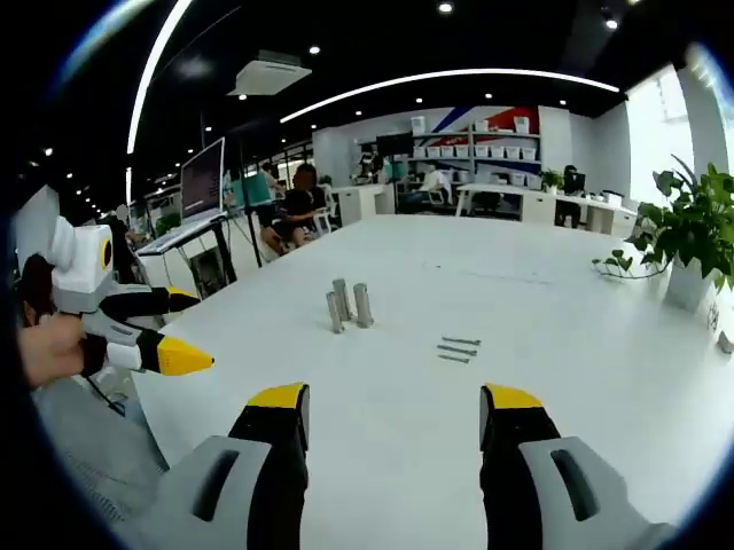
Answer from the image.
Would you say the surface at (252,269) or the surface at (201,439) is farther from the camera?
the surface at (252,269)

From this vantage point, how far off is the surface at (450,219) in mm? No need to be exact. Say it as you would aloud.
one thousand fourteen millimetres

What's the z-distance of the surface at (474,120) from the camera in mm? No need to be exact. Say it as you would aloud.
four thousand one hundred four millimetres

